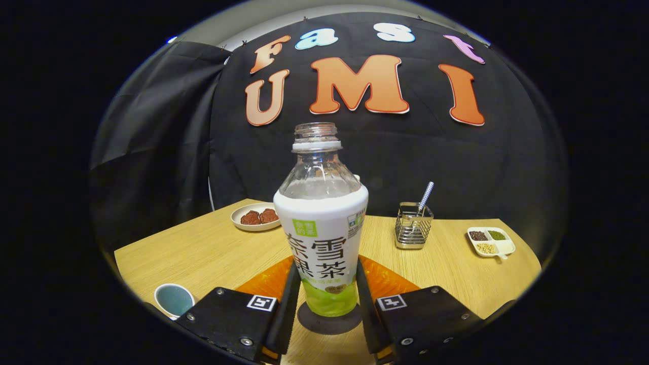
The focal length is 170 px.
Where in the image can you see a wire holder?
[413,225]

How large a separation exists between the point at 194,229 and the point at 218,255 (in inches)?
8.59

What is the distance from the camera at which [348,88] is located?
0.459m

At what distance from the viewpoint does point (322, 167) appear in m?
0.090

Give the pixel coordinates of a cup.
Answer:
(173, 299)

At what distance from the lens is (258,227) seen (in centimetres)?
41.1

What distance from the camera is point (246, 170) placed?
75.8 centimetres

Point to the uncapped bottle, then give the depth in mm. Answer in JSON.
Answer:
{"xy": [321, 223], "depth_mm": 81}

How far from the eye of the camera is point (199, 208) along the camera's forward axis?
0.834 metres

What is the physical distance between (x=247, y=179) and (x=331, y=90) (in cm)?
60.9

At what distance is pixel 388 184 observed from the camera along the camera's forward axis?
499 mm

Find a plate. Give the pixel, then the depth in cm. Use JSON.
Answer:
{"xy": [255, 228], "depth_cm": 41.0}

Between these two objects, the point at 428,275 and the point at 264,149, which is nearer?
the point at 428,275

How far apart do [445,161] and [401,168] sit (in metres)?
0.147

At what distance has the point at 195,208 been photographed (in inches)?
32.06

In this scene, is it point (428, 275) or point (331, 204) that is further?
point (428, 275)

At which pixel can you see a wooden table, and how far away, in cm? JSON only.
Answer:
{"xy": [213, 254], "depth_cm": 30.4}

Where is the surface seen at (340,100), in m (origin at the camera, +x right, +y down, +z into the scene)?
(0.039, -0.338, 0.482)

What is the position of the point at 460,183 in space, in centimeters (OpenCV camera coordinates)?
(41.2, -1.9, 40.6)

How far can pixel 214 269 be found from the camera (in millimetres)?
249

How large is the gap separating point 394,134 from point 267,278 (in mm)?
502

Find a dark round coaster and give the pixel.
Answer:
(329,320)

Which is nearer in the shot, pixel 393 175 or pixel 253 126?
pixel 393 175
